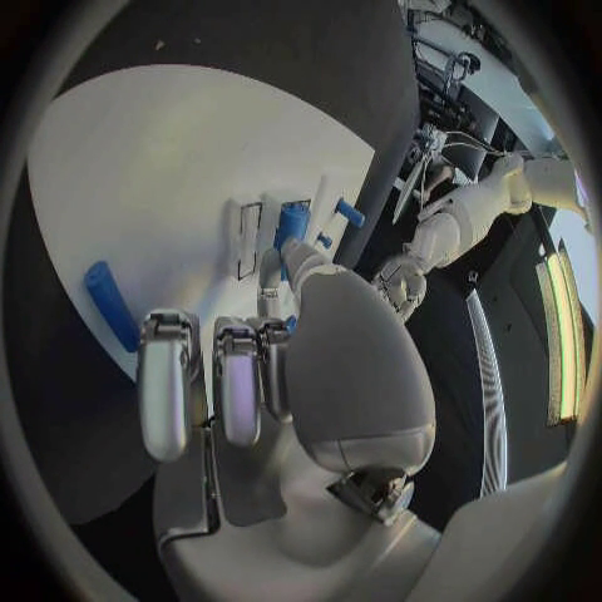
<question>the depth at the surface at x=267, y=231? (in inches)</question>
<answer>5.6in</answer>
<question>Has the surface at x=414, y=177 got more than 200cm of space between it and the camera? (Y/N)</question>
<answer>N</answer>
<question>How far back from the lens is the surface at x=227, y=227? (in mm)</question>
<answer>117mm</answer>
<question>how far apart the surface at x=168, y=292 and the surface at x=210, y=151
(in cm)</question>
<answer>8.1cm</answer>
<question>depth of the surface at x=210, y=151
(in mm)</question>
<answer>76mm</answer>
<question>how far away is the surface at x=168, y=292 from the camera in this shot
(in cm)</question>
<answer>10.1cm</answer>
